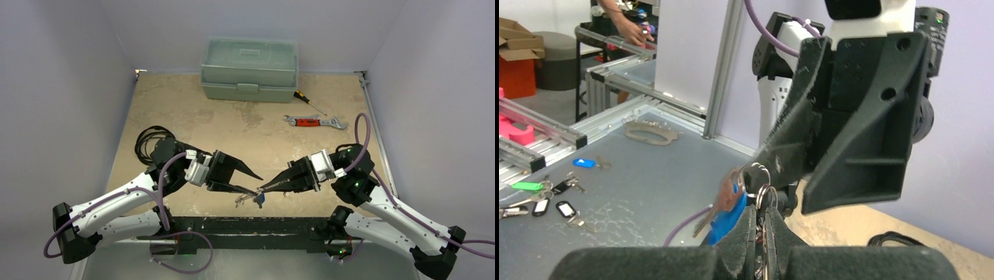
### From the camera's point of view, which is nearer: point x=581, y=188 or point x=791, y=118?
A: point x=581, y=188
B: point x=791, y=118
B

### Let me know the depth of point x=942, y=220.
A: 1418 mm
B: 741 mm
B

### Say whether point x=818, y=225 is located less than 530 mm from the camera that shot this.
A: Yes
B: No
B

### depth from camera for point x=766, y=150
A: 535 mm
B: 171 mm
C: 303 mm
B

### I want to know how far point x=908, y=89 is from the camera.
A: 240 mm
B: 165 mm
B

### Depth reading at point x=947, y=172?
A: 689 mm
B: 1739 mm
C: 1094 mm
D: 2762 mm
A

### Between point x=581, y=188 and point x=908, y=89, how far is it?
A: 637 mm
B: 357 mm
A

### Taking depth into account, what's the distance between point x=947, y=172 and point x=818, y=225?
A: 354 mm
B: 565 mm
A

